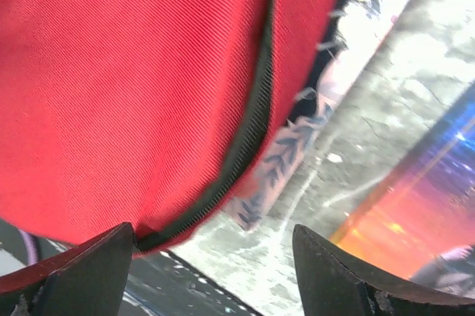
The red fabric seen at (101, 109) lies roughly nine centimetres from the fingertips.
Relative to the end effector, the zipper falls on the right.
